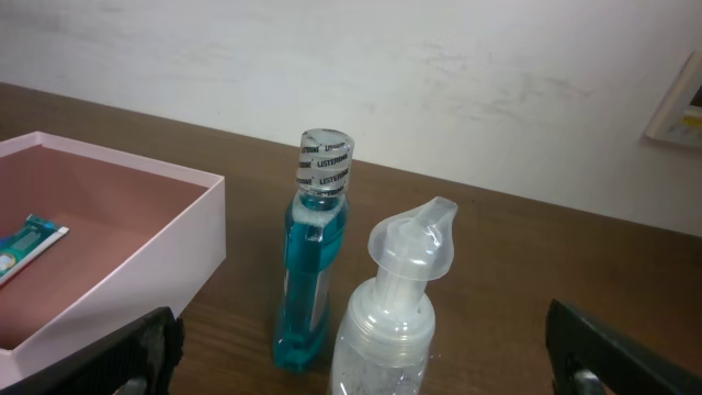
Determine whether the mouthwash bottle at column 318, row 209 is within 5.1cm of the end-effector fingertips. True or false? False.
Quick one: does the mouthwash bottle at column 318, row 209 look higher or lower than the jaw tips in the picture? Higher.
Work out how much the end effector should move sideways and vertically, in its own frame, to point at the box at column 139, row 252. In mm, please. 130mm to the left, 52mm down.
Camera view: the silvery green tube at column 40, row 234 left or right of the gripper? Left.
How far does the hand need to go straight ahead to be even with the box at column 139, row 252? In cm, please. 11.2cm.
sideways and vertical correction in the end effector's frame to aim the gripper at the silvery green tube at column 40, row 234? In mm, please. 285mm to the left, 96mm down.
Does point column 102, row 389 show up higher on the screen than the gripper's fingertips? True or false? False.
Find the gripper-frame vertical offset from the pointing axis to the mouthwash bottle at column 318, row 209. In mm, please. 23mm down.
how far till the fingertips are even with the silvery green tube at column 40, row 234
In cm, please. 20.7cm.
